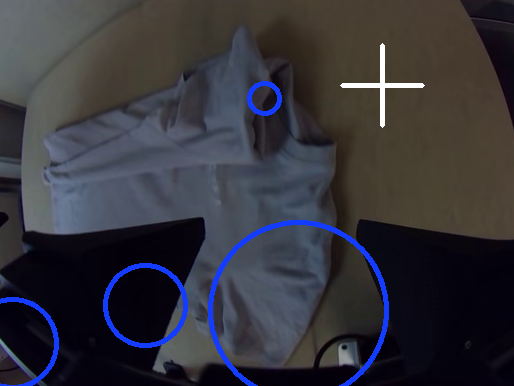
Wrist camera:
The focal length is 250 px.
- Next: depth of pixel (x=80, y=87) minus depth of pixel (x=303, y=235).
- 5.2 inches more distance.
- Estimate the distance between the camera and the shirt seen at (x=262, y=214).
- Close to 11.7 inches.
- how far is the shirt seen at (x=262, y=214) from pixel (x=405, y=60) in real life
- I get 10.9 inches.
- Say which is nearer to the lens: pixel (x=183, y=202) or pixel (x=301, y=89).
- It's pixel (x=301, y=89).
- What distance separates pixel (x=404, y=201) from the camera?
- Roughly 9.9 inches from the viewpoint.
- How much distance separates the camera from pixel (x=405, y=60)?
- The camera is 9.5 inches from pixel (x=405, y=60).
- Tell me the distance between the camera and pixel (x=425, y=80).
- Roughly 9.3 inches from the viewpoint.
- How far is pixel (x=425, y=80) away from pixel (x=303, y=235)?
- My estimate is 10.0 inches.
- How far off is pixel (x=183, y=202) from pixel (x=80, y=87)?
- Close to 15.6 inches.
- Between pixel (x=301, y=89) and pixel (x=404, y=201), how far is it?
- Approximately 7.4 inches.
